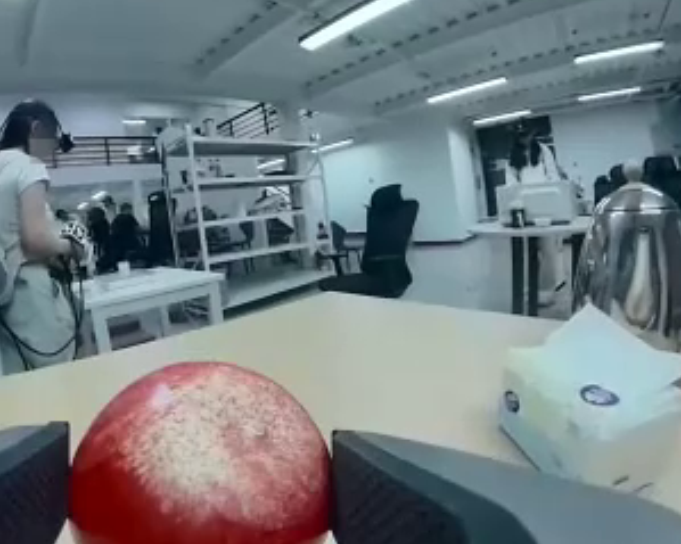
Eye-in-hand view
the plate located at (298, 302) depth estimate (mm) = Not in this picture
